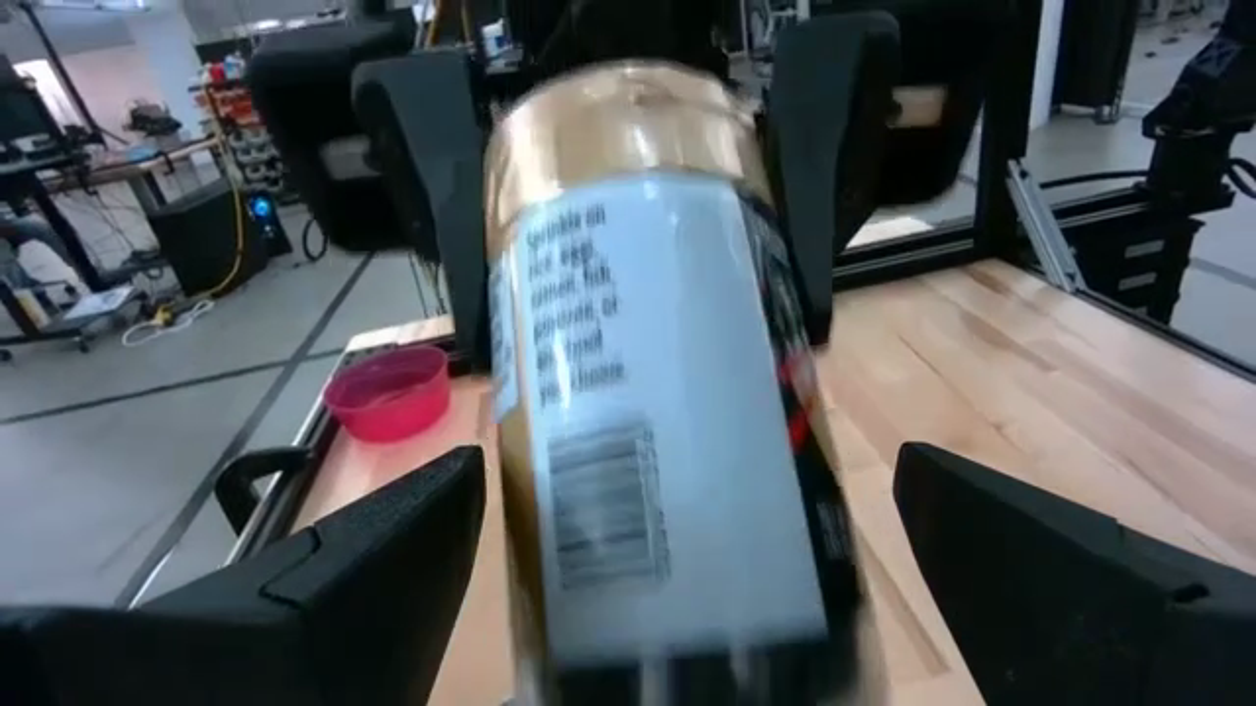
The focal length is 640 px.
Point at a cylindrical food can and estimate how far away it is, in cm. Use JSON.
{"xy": [687, 597], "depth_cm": 8.0}
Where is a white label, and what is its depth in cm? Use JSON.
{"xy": [678, 559], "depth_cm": 8.2}
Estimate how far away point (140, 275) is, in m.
3.710
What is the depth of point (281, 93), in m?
0.155
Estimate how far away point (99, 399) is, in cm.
280.9
